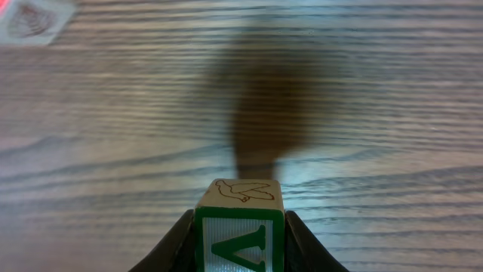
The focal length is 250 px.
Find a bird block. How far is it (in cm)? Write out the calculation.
Position in the image: (238, 211)
Edges: (195, 225), (284, 225)
Span in the image = 284 − 195 = 89 px
True span ≈ 2.9 cm
Depth = focal length × true span ÷ span in the image = 250 × 2.9 ÷ 89 = 8.1 cm
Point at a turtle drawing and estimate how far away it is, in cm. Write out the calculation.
Position in the image: (242, 191)
Edges: (219, 190), (270, 193)
Span in the image = √((270 − 219)² + (193 − 190)²) = 51 px
True span ≈ 1.9 cm
Depth = focal length × true span ÷ span in the image = 250 × 1.9 ÷ 51 = 9.3 cm
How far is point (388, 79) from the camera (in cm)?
10.3
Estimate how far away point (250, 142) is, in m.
0.123
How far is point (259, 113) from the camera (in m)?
0.117
